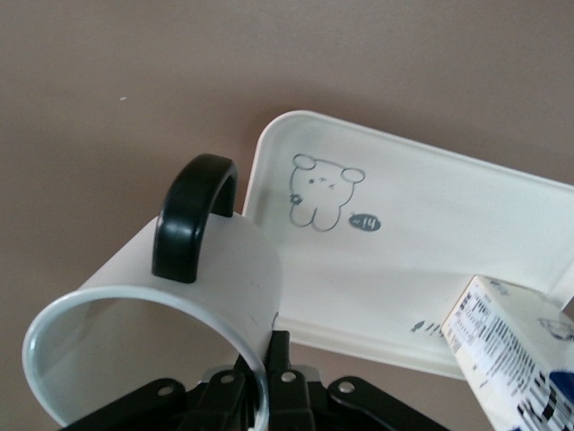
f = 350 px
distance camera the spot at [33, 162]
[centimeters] ~29.3 cm
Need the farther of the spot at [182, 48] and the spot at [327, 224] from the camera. The spot at [327, 224]
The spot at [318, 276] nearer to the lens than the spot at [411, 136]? Nope
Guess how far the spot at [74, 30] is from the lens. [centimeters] ~24.7 cm
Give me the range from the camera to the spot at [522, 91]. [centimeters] ~24.9 cm
